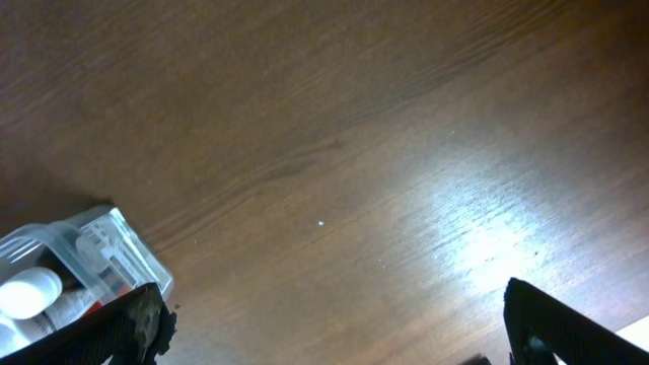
**Is the white cap at 30,290 leftward or rightward of the gripper?**
left

**remaining end effector advance to the white cap at 30,290?**
roughly 96 millimeters

